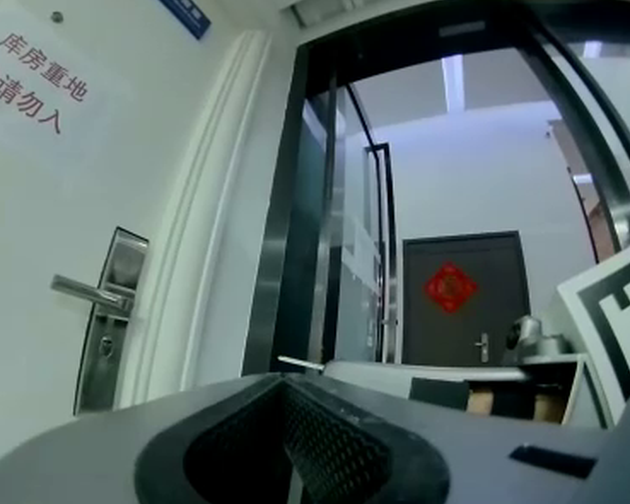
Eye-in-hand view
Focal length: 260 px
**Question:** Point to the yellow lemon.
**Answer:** This photo doesn't show any yellow lemon.

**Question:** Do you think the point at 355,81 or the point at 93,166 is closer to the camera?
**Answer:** The closer one is the point at 93,166.

